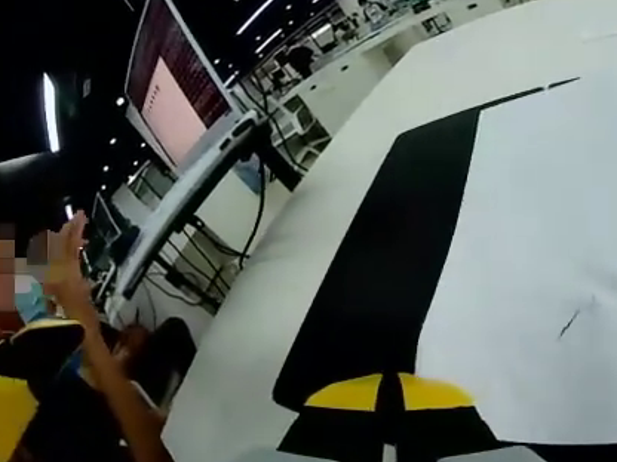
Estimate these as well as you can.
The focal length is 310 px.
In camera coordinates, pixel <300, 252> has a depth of 0.3m.
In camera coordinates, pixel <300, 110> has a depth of 3.0m.
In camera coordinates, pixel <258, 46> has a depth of 5.1m.
